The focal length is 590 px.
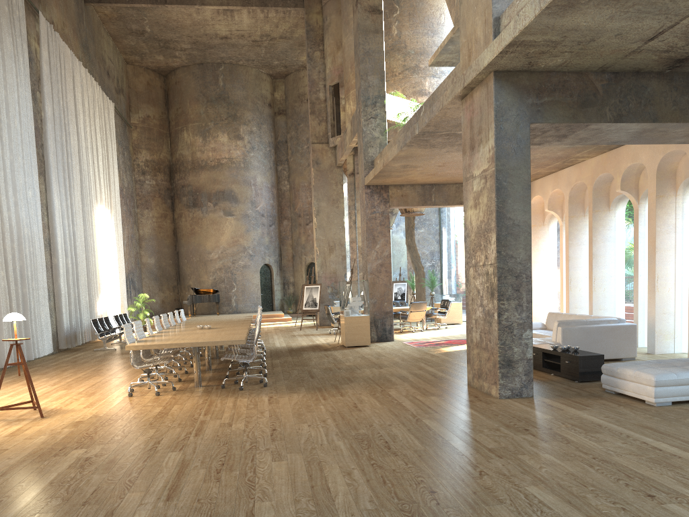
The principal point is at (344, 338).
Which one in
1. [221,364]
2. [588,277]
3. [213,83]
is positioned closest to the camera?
[221,364]

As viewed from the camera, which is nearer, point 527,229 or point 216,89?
point 527,229

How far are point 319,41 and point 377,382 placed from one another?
16.4 meters

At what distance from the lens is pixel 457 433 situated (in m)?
5.64

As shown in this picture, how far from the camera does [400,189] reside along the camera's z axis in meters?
14.5

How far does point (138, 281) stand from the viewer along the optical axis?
86.2 feet

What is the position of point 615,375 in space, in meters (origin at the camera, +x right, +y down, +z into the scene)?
(3.25, 0.45, 7.11)

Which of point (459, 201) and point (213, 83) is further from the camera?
point (213, 83)

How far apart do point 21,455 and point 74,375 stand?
5.69m

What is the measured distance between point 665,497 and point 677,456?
3.26 ft

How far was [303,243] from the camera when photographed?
1125 inches

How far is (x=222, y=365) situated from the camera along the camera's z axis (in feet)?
37.5

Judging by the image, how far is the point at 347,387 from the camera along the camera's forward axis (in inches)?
333

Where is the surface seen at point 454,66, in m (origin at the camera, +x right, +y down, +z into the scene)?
(2.43, -6.00, 13.05)

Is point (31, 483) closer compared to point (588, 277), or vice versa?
point (31, 483)

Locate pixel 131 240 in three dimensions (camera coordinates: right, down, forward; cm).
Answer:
(-907, -417, 2519)

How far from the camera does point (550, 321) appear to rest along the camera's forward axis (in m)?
12.2

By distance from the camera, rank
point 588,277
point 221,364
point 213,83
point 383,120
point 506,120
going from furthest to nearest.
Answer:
1. point 213,83
2. point 383,120
3. point 588,277
4. point 221,364
5. point 506,120

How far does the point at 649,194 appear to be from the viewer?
10456mm

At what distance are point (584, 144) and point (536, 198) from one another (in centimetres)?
690

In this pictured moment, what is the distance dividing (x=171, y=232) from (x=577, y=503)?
1062 inches

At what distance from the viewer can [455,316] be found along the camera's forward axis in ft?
64.3

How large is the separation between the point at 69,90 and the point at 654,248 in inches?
631
